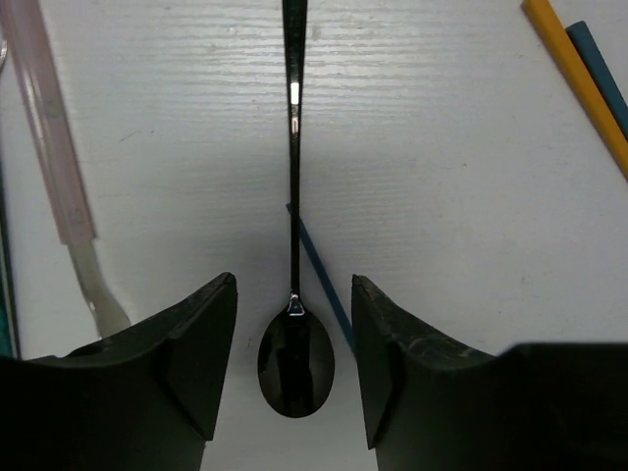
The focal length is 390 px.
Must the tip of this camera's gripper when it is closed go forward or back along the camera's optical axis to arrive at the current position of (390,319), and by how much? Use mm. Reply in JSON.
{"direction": "back", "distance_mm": 53}

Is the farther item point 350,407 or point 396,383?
point 350,407

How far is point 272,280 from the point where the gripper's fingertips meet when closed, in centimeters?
4.5

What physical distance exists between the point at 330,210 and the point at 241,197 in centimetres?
4.2

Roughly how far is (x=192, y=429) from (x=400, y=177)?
0.444ft

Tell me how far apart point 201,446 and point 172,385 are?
0.112 ft

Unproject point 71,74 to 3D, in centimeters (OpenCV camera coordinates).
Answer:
(-10.0, -7.0, 16.2)

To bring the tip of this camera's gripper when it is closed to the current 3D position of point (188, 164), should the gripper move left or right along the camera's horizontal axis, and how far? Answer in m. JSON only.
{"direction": "left", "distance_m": 0.048}

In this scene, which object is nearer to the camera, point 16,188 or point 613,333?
point 16,188

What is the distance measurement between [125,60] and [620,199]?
0.785 feet

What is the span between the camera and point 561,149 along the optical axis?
179 millimetres

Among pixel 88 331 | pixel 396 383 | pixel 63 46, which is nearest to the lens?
pixel 396 383

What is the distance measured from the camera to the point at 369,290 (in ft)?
0.396

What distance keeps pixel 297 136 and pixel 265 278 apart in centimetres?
7.0

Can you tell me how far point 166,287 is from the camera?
192mm

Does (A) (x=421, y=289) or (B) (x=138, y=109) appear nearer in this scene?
(B) (x=138, y=109)

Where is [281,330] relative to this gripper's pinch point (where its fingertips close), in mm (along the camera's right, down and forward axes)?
(-7, 28, 41)

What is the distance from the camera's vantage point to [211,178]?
177 millimetres

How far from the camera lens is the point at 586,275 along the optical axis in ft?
0.650

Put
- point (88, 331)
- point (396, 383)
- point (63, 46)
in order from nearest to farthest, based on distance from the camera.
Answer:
point (396, 383) < point (63, 46) < point (88, 331)

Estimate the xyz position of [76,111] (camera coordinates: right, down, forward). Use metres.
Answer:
(-0.101, -0.056, 0.167)

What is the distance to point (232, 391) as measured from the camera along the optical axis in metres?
0.210

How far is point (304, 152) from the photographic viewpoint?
175 millimetres

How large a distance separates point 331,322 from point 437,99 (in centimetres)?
11.8

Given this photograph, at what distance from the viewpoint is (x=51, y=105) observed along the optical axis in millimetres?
165

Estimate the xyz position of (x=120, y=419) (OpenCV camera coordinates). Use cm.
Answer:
(-3.0, 2.9, 6.1)

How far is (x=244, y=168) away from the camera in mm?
176
